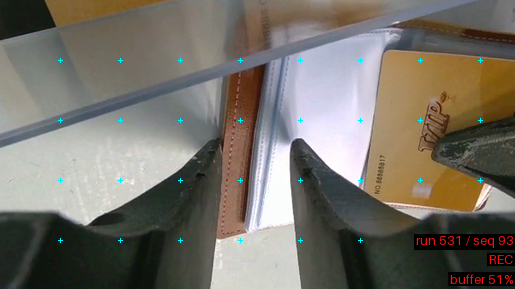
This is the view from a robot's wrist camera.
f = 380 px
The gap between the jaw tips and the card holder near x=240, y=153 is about 0.007 m.
